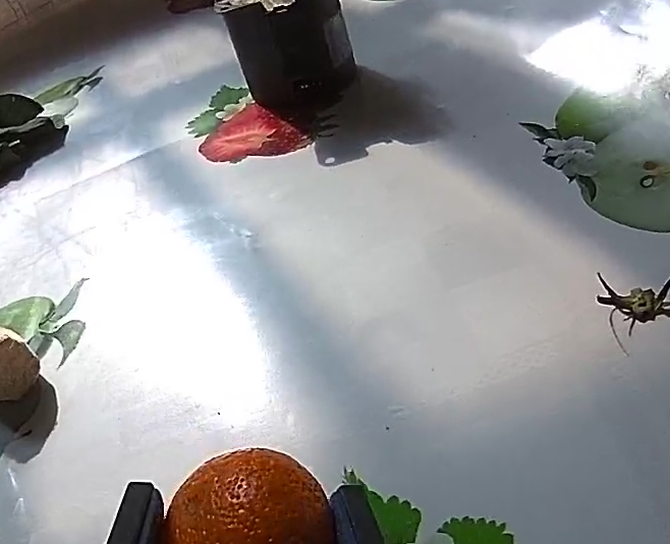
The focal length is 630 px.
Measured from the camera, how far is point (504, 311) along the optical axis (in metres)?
0.180

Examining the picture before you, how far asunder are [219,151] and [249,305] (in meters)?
0.108

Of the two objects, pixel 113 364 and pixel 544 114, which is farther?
pixel 544 114

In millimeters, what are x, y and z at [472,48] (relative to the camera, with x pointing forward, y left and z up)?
(303, -73, 115)

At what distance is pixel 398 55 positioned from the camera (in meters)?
0.319

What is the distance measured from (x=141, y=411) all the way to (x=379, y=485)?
0.079 metres

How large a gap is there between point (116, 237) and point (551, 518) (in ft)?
0.660

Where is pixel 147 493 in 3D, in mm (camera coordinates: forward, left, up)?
(106, 34, -41)

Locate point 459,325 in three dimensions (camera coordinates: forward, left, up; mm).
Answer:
(180, -37, -15)

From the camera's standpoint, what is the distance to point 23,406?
193 mm

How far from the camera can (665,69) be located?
0.218m

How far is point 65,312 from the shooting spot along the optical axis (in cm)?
22.5

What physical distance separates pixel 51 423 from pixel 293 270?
9.7cm

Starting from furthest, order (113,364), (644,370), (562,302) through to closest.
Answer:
1. (113,364)
2. (562,302)
3. (644,370)

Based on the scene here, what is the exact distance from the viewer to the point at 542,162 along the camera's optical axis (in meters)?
0.228

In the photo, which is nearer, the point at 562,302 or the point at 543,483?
the point at 543,483

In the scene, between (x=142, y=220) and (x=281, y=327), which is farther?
(x=142, y=220)

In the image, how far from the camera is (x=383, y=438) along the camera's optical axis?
0.519 ft

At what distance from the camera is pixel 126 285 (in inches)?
8.96

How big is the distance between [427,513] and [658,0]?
230mm

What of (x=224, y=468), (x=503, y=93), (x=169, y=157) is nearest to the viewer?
(x=224, y=468)

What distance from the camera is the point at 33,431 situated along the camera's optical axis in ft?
0.605

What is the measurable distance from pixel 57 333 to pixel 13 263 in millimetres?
67
